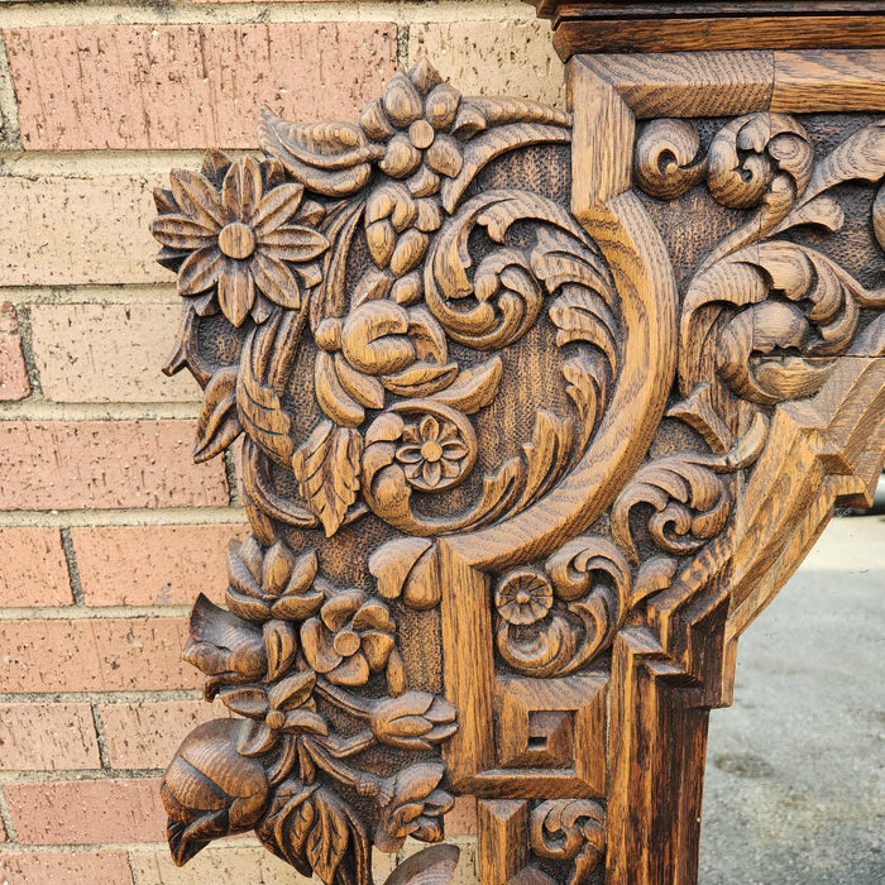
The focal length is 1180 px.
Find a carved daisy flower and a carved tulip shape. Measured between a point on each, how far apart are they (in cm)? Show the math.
Carved daisy flower: pixel (239, 238), depth: about 53.1 cm
Carved tulip shape: pixel (211, 789), depth: about 56.6 cm
Gap across the image: about 26.0 cm
Depth gap = 56.6 - 53.1 = 3.5 cm
Straight-line distance = sqrt(gap across the image^2 + depth gap^2) = sqrt(26.0^2 + 3.5^2) = 26.2 cm
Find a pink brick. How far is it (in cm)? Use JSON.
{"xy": [190, 79], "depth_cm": 64.7}
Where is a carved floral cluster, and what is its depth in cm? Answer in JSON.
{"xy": [292, 725], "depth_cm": 56.9}
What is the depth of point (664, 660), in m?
0.568
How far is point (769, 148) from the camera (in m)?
0.528
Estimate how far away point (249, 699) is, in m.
0.566
